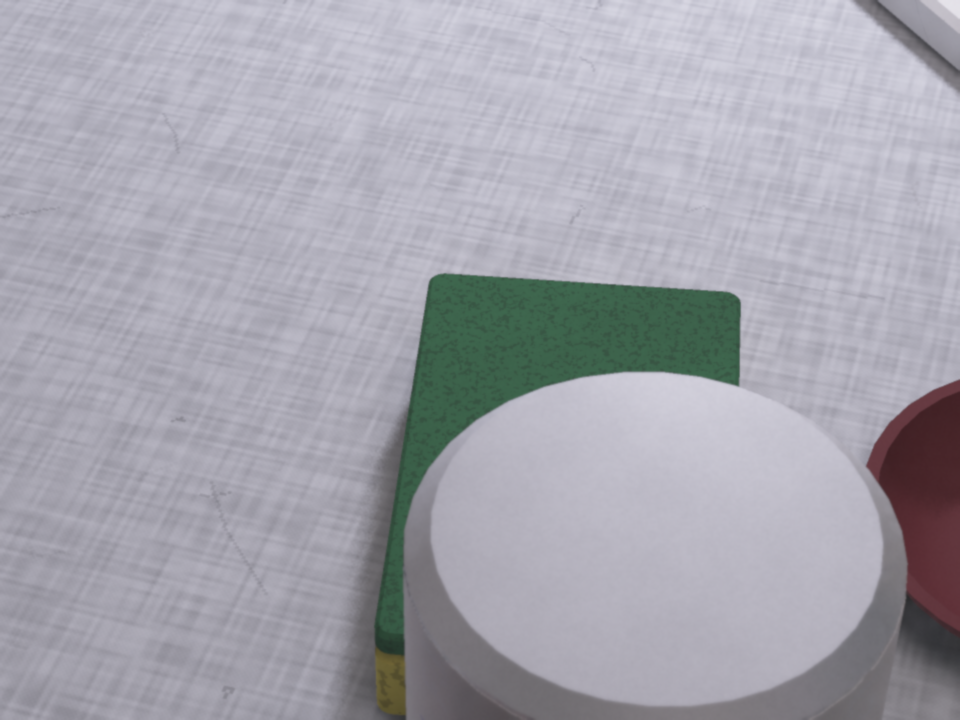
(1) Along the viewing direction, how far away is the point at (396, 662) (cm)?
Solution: 45.2 centimeters
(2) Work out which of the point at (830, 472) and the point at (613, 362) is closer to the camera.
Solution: the point at (830, 472)
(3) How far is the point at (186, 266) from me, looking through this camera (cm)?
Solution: 56.0 centimeters
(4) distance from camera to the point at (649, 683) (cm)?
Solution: 33.1 centimeters
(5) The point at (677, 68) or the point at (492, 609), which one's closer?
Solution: the point at (492, 609)
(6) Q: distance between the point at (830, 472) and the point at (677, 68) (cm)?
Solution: 27.2 centimeters
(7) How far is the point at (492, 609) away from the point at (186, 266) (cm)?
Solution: 23.7 centimeters
